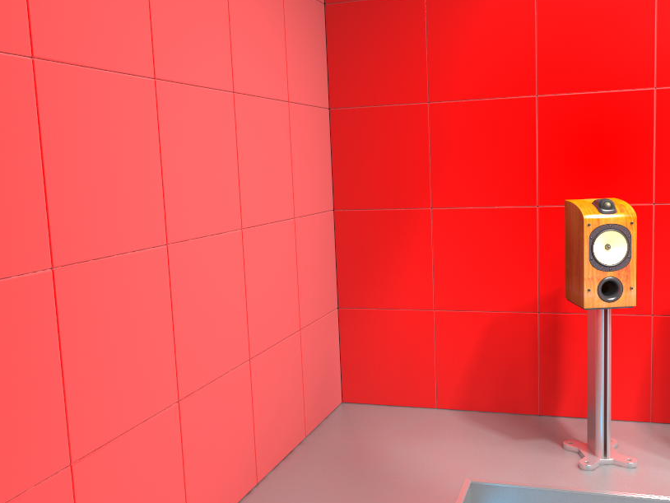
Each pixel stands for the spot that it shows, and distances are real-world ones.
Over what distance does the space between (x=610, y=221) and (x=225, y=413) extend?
159cm

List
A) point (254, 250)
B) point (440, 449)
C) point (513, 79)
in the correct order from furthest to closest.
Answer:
1. point (513, 79)
2. point (440, 449)
3. point (254, 250)

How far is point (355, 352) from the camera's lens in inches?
147

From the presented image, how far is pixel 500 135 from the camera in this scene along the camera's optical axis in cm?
334

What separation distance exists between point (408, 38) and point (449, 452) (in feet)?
6.22

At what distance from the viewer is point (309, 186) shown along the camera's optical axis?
337cm

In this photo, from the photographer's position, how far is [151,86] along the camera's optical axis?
2198 millimetres

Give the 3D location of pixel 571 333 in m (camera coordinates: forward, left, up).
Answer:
(3.34, -1.10, -0.38)

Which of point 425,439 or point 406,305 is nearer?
point 425,439

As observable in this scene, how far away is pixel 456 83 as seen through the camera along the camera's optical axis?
3383 mm

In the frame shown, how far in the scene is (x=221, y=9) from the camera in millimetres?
2599

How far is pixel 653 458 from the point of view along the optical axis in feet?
9.46

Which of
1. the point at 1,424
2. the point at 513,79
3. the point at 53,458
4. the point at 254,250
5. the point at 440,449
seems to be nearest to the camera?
the point at 1,424

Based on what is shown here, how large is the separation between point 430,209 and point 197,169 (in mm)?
1403

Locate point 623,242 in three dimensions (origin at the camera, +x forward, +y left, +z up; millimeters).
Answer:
(2726, -1095, 35)

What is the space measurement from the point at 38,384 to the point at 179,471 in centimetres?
72

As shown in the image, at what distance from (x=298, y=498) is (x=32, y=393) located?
127 centimetres

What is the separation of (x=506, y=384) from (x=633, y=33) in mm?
1690

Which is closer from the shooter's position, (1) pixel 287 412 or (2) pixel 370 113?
(1) pixel 287 412

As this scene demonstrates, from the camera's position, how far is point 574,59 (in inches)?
126

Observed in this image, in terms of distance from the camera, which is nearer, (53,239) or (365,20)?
(53,239)

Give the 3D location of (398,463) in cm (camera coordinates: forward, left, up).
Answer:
(299, -26, -87)

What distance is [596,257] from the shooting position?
273 cm
